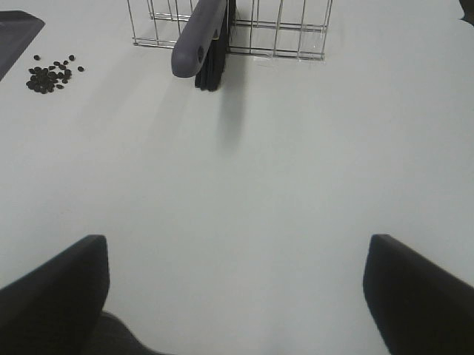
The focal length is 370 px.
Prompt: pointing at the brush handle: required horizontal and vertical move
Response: left: 0.027 m; up: 0.071 m

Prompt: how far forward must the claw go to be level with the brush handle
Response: 0.313 m

